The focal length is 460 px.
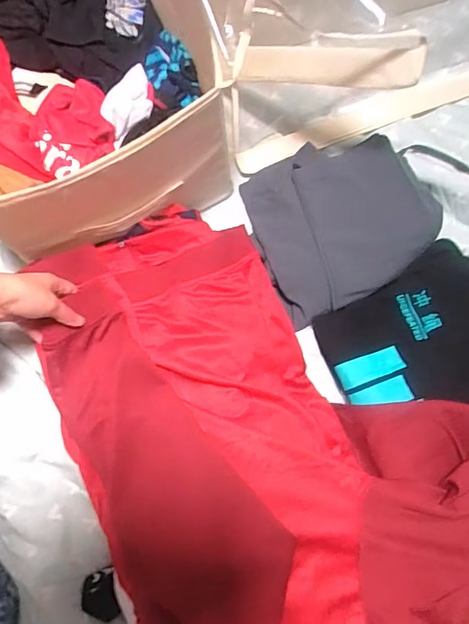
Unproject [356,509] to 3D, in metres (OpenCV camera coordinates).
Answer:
(0.150, 0.244, 0.567)

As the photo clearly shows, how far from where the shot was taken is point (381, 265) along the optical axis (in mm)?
658

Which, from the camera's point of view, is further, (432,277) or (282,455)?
(432,277)

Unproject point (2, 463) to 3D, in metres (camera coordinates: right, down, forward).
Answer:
(-0.302, 0.198, 0.598)

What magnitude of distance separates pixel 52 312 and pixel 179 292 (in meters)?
0.163

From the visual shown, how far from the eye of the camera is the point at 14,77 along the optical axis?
30.21 inches

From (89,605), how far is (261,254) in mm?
513

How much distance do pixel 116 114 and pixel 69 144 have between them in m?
0.089

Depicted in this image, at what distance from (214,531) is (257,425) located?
0.132 metres

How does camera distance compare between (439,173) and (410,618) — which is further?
(439,173)

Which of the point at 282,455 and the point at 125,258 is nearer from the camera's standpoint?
the point at 282,455

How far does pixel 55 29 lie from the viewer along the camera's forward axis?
2.374 ft

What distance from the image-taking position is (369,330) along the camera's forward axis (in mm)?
655

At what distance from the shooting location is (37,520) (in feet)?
1.908

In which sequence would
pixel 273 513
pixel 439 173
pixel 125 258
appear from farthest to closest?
pixel 439 173
pixel 125 258
pixel 273 513

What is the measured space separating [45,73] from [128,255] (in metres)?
0.384

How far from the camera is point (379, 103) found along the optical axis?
75.6 centimetres

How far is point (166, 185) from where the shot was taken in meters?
0.568

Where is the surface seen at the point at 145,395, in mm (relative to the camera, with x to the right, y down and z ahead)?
(-112, 105, 579)

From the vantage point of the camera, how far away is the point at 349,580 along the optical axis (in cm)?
56.1

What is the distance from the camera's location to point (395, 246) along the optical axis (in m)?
0.665

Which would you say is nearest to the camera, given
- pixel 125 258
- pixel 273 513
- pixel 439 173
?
pixel 273 513

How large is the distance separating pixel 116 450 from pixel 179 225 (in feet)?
1.005
